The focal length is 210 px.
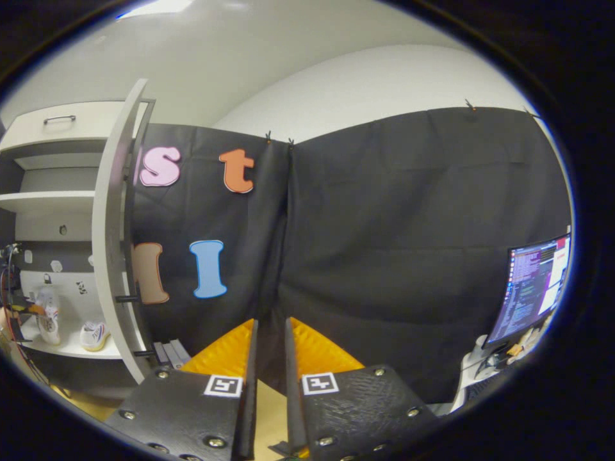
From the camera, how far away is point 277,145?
108.5 centimetres

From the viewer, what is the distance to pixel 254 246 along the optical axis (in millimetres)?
898

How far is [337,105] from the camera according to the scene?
1118 millimetres

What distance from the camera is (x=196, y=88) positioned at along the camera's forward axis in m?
1.409

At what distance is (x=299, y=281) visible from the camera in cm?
86.1

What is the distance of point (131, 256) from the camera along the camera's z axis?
0.290m

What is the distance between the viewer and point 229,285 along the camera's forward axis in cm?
83.8

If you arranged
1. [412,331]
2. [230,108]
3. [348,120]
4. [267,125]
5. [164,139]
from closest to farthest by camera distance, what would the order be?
[412,331] → [164,139] → [348,120] → [267,125] → [230,108]

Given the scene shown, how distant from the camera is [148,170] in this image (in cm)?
63.3

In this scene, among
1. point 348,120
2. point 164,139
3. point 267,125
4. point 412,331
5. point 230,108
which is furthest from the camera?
point 230,108

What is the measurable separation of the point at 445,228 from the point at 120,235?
2.854 feet

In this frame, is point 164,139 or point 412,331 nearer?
point 412,331

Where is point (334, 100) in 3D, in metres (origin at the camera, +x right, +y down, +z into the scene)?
(0.228, -0.989, 1.134)

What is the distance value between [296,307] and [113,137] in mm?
915

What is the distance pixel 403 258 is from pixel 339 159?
0.539 m

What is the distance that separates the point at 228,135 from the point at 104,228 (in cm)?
101.7

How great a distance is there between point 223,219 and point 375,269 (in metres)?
0.670

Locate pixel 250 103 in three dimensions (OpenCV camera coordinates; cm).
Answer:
(-53.2, -156.9, 176.5)

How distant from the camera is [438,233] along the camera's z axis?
22.88 inches

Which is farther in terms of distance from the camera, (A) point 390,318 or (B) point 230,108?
(B) point 230,108

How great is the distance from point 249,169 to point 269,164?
4.38 inches

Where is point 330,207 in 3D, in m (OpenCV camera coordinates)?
(0.097, -0.110, 0.850)

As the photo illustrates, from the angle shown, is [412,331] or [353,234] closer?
[412,331]
